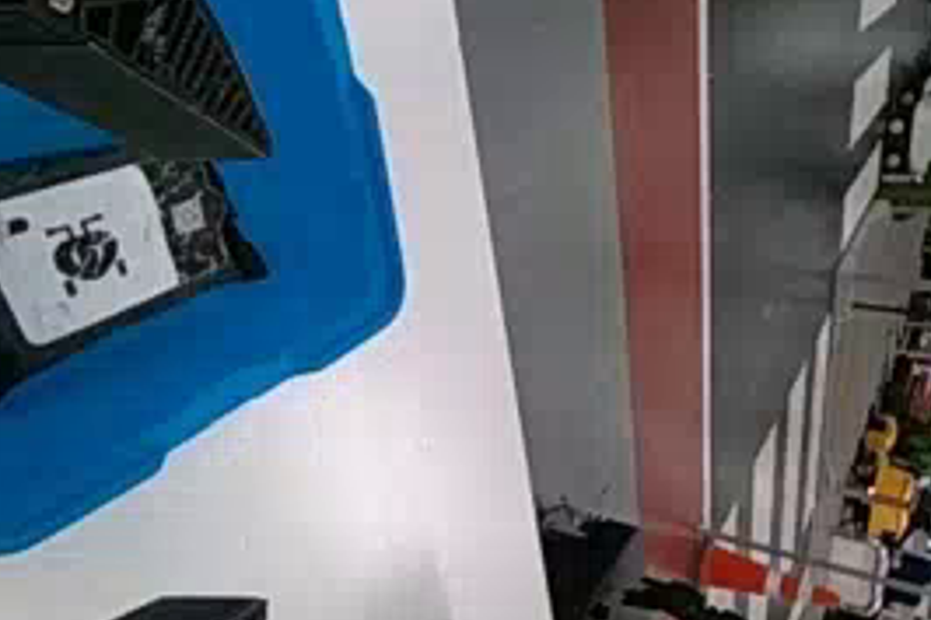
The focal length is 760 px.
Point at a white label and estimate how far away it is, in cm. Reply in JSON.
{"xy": [75, 246], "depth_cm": 29.8}
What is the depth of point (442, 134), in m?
0.539
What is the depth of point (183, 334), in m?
0.364
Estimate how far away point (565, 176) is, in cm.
225.4
